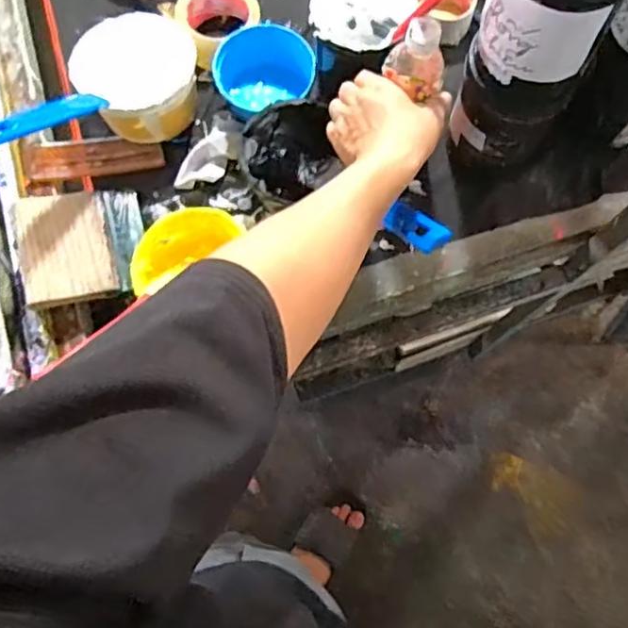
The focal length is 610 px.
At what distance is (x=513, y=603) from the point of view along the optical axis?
4.386 feet

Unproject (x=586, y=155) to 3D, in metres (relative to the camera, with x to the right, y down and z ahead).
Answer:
(0.330, -0.192, 0.699)

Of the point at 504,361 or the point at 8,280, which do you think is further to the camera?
the point at 504,361

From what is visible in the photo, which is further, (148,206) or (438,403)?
(438,403)

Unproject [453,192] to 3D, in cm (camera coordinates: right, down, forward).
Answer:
(16.8, -14.7, 71.7)

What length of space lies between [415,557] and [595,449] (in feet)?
1.557

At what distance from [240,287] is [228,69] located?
477 mm

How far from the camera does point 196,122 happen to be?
29.33 inches

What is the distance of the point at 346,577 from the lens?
1388 mm

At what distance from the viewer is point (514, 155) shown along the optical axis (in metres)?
0.651

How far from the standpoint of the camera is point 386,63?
0.585 meters

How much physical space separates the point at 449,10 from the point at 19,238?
0.576 m

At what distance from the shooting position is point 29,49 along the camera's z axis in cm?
81.1

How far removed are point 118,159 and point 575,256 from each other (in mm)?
569

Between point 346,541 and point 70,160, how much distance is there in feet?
3.349

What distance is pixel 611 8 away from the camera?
43.4 cm

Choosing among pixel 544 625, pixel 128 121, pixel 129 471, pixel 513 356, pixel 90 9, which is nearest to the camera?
pixel 129 471

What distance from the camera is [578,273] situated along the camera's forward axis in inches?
30.22

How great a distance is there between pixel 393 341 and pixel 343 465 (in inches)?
28.67

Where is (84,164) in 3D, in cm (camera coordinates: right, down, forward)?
(-26.4, -17.6, 73.7)

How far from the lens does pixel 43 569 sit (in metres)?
0.202

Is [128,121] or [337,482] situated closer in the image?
[128,121]

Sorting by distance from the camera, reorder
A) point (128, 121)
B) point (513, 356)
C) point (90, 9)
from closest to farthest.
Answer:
point (128, 121), point (90, 9), point (513, 356)
